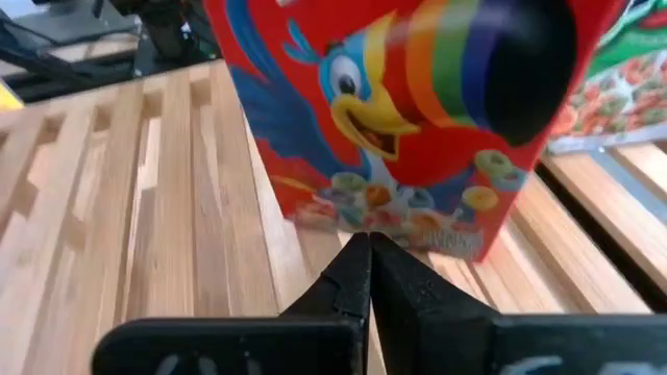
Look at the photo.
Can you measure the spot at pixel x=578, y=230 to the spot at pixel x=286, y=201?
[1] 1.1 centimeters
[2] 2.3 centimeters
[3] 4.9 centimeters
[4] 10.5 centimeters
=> [4] 10.5 centimeters
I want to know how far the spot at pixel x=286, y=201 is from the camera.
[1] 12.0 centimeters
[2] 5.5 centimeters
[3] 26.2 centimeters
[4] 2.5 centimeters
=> [1] 12.0 centimeters
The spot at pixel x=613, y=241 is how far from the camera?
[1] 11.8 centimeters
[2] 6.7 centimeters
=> [1] 11.8 centimeters
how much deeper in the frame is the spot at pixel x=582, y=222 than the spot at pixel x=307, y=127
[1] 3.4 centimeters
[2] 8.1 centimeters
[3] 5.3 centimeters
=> [1] 3.4 centimeters
